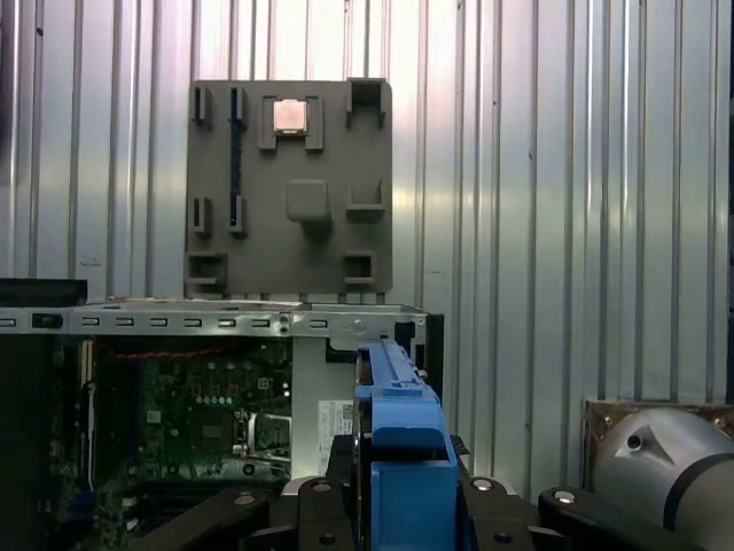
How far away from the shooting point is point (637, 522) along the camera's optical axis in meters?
0.100

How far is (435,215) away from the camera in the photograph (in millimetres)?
480

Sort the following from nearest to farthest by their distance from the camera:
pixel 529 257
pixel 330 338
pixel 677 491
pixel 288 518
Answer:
pixel 288 518
pixel 330 338
pixel 677 491
pixel 529 257

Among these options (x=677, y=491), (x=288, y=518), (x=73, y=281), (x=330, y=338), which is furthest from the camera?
(x=677, y=491)

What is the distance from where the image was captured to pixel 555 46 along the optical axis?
48.8cm

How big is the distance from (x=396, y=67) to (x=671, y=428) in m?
0.458

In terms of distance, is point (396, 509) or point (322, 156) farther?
point (322, 156)

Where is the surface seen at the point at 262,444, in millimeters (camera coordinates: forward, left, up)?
(449, 101, -162)

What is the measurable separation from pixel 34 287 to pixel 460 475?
0.336 metres

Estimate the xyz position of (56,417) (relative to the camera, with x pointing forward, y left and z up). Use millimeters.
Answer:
(442, 302, -134)

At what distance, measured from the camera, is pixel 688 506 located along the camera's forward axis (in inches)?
14.55

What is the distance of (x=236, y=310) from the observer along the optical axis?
30.4cm

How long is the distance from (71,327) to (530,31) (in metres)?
0.515

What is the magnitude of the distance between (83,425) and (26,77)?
36.2cm

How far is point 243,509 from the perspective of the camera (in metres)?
0.101

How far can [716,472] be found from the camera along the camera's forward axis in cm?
37.2

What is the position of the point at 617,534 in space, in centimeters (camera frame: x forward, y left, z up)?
(9.5, -5.4, -5.4)

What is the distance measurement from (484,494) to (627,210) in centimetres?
47.2

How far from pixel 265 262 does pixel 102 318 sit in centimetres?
19.1

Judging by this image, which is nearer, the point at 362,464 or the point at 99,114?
the point at 362,464

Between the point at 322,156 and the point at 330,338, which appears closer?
the point at 330,338

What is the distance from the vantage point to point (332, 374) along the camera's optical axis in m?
0.314

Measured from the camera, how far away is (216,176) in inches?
18.21
